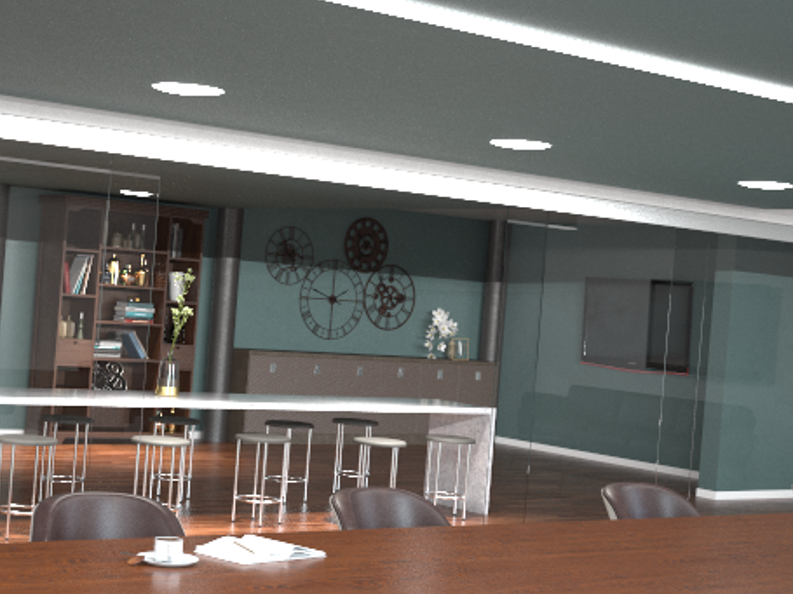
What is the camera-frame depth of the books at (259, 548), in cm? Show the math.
Edges: (194, 550), (323, 551)
Physical span across the view ≈ 31.8 cm
Span in the image = √((323 − 194)² + (551 − 550)²) = 129 px
Focal length ≈ 1550 px
Depth = focal length × physical span ÷ span in the image = 1550 × 31.8 ÷ 129 = 382.1 cm
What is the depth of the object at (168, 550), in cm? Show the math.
Edges: (134, 556), (198, 562)
Physical span across the view ≈ 14.8 cm
Span in the image = √((198 − 134)² + (562 − 556)²) = 64 px
Depth = focal length × physical span ÷ span in the image = 1550 × 14.8 ÷ 64 = 358.4 cm
